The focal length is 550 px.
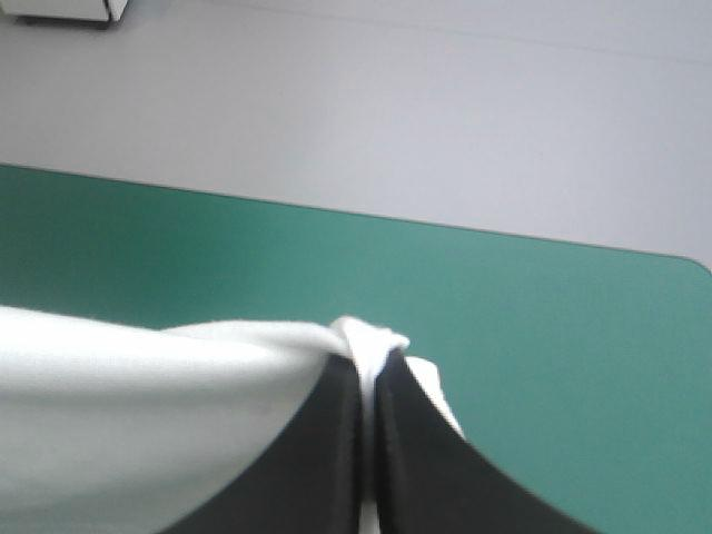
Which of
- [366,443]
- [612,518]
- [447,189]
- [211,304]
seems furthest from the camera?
[447,189]

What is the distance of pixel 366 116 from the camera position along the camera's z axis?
0.717m

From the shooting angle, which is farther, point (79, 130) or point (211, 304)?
point (79, 130)

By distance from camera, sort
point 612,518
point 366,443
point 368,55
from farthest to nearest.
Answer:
point 368,55, point 612,518, point 366,443

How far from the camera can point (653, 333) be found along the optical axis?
0.550 m

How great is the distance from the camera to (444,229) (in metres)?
0.614

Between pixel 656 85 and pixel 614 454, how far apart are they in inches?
22.52

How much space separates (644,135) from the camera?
0.744 meters

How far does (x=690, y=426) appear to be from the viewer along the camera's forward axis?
0.497 m

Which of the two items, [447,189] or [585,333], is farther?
[447,189]

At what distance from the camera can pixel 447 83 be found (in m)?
0.771

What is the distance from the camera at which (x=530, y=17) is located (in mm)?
887

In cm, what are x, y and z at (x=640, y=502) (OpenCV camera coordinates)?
(23.7, 21.7, 46.0)

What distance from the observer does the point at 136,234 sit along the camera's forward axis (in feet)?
1.915

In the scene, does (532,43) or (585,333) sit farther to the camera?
(532,43)

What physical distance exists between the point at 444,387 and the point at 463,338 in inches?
2.16

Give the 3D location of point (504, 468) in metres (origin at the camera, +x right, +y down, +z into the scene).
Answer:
(0.126, 0.191, 0.465)

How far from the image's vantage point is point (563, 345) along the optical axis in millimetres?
538

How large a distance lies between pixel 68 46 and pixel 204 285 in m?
0.436

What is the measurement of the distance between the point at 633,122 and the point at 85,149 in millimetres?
705

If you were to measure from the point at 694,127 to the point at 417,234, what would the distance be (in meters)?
0.454

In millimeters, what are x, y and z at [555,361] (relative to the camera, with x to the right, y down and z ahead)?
(192, 114, 528)

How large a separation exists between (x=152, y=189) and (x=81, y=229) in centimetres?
8.5
